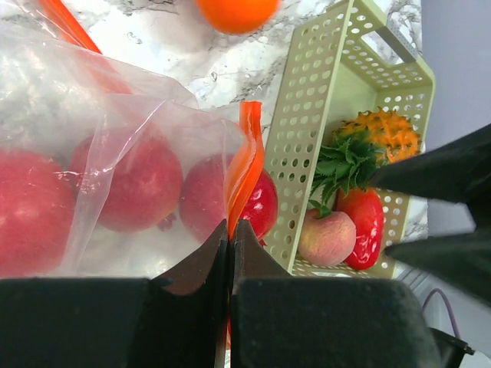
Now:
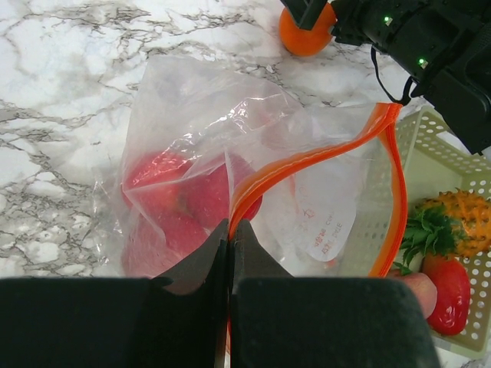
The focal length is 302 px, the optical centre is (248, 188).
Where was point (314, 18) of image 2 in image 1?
out of view
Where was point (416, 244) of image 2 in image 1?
[337, 180]
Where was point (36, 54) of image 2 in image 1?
out of view
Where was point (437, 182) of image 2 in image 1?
[352, 99]
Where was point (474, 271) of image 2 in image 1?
[386, 199]
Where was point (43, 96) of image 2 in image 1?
out of view
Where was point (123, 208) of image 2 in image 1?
out of view
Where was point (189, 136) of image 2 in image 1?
out of view
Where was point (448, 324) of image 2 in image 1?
[364, 260]
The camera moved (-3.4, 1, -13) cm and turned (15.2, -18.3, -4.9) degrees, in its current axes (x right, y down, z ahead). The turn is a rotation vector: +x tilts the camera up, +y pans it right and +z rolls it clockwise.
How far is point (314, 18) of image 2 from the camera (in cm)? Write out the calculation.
Same point in image 1: out of view, so can't triangulate
Depth ≈ 33.3 cm
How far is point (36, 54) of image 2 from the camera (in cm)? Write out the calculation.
Same point in image 1: out of view, so can't triangulate
Depth ≈ 33.0 cm
